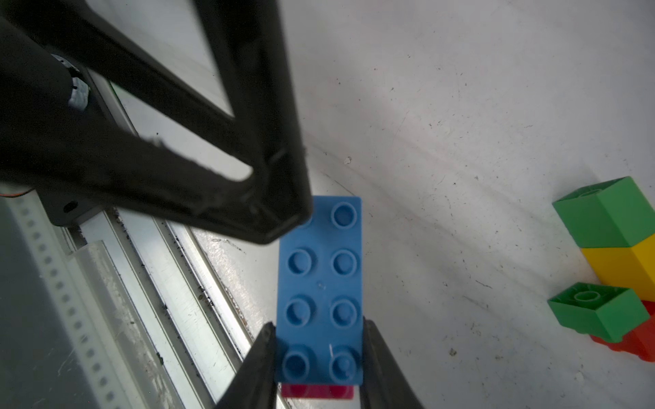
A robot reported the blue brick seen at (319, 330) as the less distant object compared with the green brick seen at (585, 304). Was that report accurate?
Yes.
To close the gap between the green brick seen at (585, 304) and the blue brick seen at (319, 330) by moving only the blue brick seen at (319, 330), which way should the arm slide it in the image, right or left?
Right.
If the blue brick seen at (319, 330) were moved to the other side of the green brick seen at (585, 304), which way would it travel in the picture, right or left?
Right.
